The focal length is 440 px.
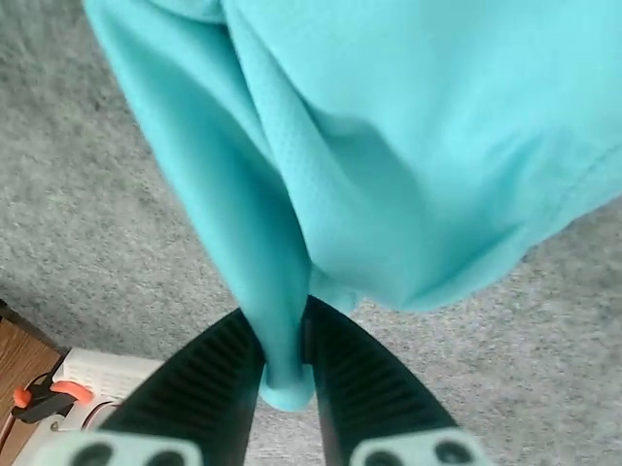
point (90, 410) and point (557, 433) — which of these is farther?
point (90, 410)

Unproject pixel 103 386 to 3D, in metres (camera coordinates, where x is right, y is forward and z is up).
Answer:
(-0.120, 0.242, -0.085)

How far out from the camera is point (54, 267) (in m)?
0.20

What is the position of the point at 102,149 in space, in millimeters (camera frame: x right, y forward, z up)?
(-71, 142, 27)

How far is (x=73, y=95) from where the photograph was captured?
13.0 cm

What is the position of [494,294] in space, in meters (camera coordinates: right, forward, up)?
(0.058, 0.146, -0.020)

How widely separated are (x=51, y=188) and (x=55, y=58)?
2.23 inches

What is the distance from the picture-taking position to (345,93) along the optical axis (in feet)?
0.33

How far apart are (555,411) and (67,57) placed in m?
0.22

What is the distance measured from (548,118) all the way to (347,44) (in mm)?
47

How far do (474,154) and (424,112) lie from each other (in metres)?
0.02

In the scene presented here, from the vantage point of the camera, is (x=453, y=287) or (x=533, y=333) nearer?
(x=453, y=287)

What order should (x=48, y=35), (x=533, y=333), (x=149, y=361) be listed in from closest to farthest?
(x=48, y=35)
(x=533, y=333)
(x=149, y=361)

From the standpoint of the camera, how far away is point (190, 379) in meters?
0.09

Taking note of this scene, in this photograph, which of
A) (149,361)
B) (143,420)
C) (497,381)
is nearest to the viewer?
(143,420)

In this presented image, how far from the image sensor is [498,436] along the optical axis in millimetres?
211

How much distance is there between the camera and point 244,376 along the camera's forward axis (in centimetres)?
9.6

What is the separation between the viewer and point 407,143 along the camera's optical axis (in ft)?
0.35

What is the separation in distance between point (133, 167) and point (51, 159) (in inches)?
1.26

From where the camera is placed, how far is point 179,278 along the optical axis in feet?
0.60

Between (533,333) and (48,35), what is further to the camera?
(533,333)

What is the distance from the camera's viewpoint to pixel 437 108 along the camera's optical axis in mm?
100

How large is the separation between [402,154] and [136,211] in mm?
102
